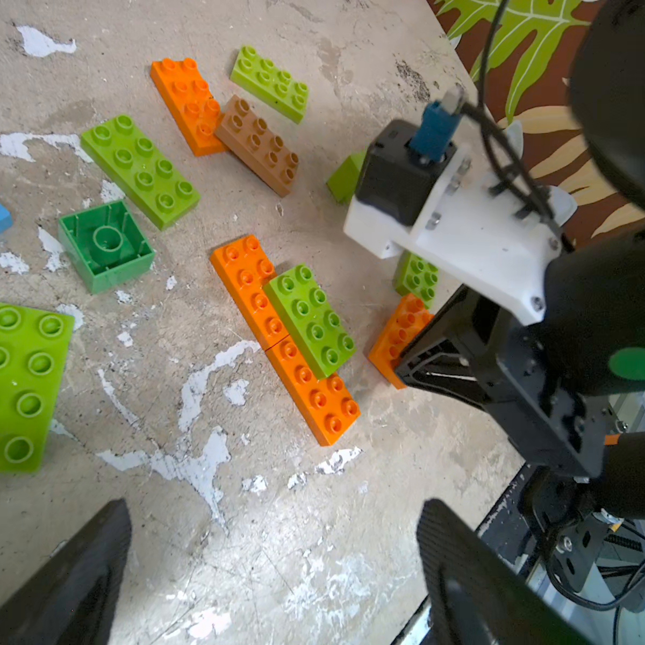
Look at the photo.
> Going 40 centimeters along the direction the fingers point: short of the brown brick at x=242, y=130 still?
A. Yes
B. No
B
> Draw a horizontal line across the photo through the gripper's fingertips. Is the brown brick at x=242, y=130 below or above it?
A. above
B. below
A
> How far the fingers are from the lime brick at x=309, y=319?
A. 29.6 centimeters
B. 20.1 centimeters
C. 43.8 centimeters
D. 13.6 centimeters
D
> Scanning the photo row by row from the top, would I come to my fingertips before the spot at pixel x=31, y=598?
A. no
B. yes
B
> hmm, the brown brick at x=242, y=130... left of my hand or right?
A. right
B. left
B
